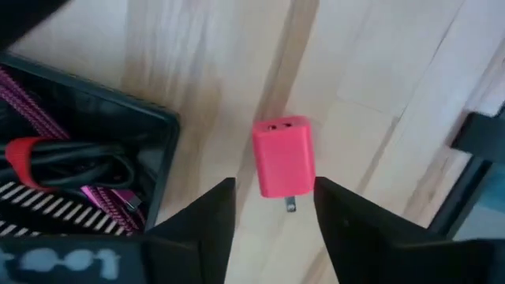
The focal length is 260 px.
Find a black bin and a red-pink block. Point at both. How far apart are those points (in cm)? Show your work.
Black bin: at (95, 158), depth ≈ 13.7 cm
Red-pink block: at (282, 155), depth ≈ 13.5 cm
Offset in the image plane ≈ 10.0 cm
Depth offset = 13.7 - 13.5 = 0.2 cm
Total distance = √(offset in the image plane² + depth offset²) = √(10.0² + 0.2²) = 10.0 cm
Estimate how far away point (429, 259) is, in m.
0.047
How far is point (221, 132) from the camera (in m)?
0.171
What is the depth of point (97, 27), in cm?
15.2
